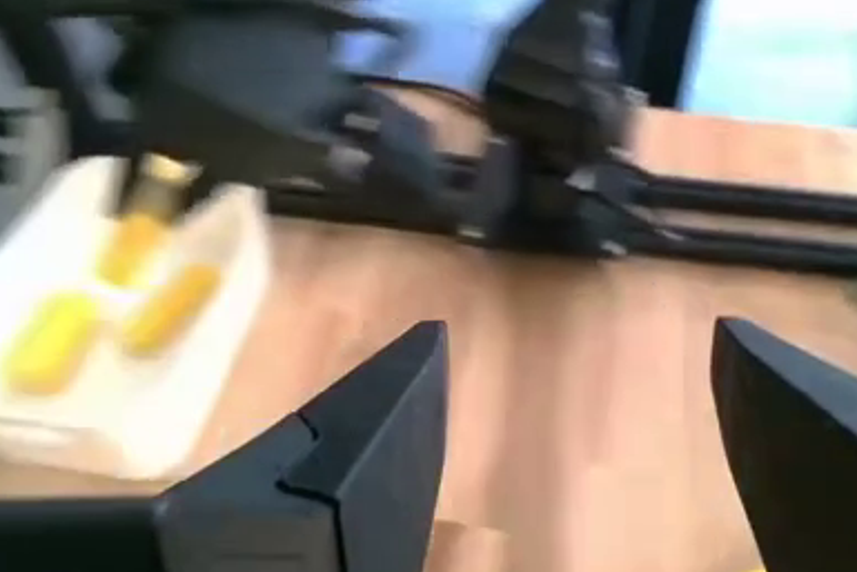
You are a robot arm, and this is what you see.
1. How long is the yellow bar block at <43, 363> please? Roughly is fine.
3 inches
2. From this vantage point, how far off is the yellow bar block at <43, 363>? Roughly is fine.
17 inches
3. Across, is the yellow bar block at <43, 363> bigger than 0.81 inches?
yes
